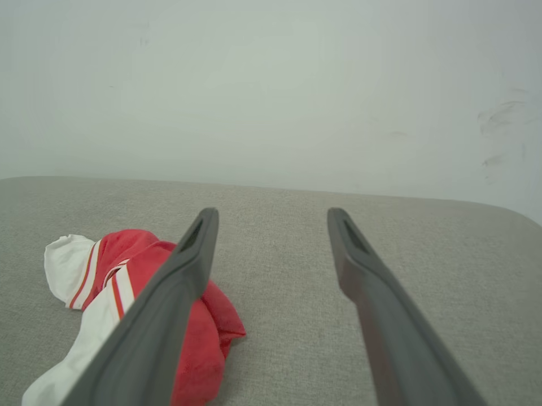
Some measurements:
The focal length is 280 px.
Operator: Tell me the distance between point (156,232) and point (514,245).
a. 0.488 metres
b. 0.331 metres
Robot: a.
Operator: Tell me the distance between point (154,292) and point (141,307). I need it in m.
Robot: 0.005 metres
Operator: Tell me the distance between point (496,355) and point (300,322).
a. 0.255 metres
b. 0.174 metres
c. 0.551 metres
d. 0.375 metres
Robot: b.
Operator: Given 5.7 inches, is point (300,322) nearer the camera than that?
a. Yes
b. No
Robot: b.
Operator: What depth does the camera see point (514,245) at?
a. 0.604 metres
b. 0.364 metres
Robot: b.
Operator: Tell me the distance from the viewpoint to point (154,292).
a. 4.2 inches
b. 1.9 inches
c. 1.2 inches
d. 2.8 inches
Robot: d.
